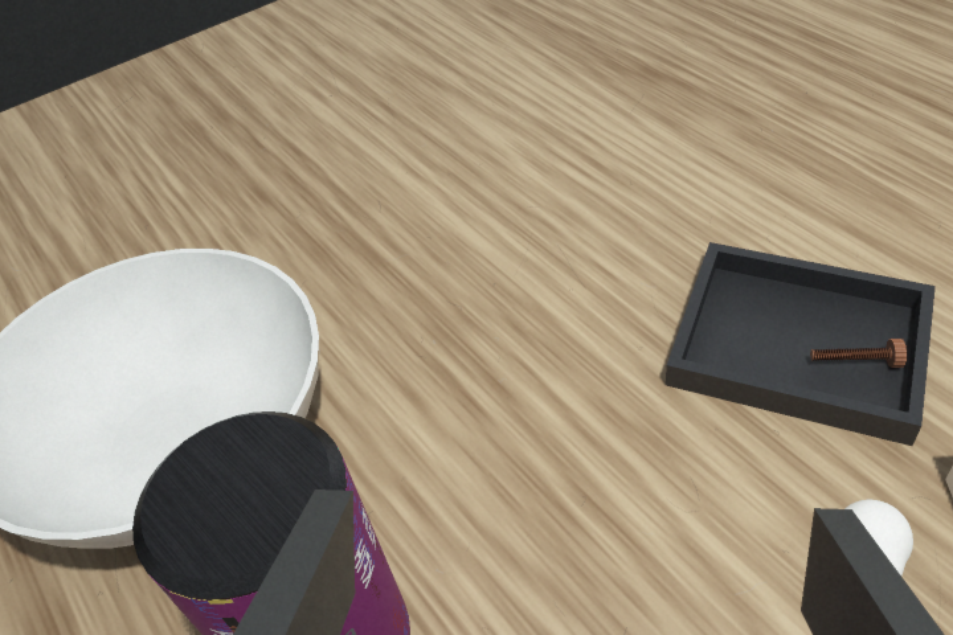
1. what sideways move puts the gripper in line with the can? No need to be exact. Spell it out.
Ten centimetres to the left
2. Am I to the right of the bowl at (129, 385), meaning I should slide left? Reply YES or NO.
YES
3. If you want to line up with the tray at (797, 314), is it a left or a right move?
Right
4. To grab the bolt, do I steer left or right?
Right
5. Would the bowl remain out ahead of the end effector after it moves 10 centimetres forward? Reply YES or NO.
YES
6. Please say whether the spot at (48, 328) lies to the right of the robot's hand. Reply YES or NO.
NO
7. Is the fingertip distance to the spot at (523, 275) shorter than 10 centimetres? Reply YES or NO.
NO
